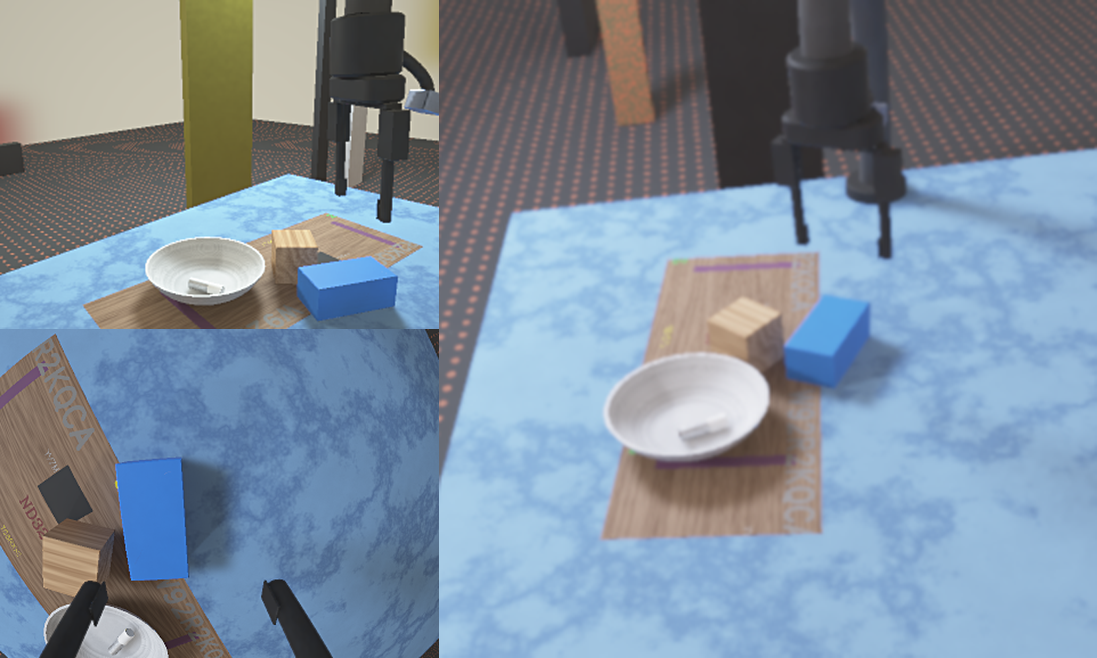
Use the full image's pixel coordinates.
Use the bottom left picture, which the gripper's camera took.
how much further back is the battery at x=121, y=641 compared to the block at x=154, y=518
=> The gap is 4.7 centimetres.
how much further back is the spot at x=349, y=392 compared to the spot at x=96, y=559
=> The gap is 7.2 centimetres.
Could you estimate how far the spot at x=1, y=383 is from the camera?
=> 18.6 centimetres or so.
